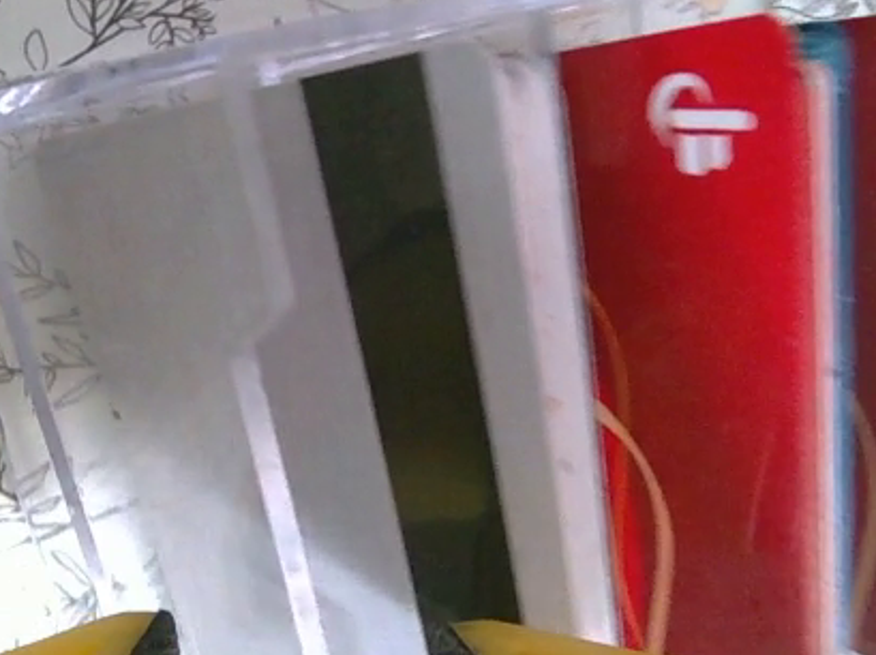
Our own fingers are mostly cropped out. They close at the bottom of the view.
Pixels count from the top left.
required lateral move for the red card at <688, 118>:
Right.
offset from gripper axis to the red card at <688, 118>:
Right: 1 inch / up: 2 inches.
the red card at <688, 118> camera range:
3 inches.
